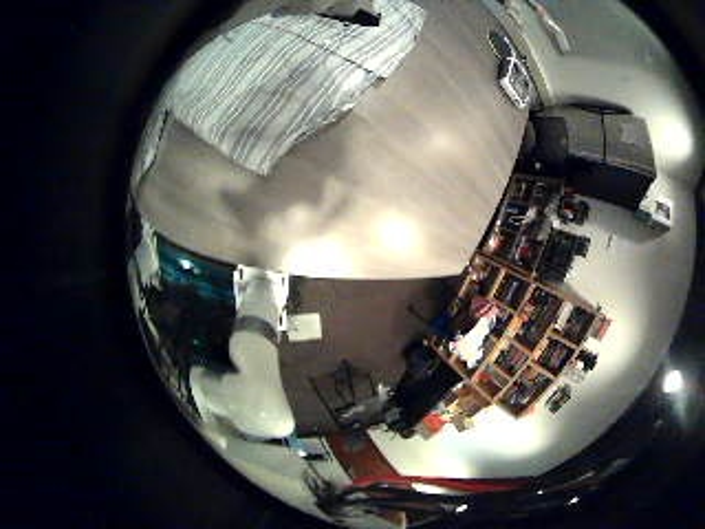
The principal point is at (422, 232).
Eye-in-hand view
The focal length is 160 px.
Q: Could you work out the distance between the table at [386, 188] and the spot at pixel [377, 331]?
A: 163.9 centimetres
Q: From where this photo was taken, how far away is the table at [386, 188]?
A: 31.7 centimetres
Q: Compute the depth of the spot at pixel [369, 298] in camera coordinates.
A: 131.8 centimetres
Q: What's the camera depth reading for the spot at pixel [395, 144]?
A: 29.8 centimetres
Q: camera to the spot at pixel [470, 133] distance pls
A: 40.4 centimetres
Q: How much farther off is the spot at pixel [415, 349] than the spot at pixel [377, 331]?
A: 34.7 centimetres
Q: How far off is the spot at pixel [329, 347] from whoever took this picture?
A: 118.9 centimetres
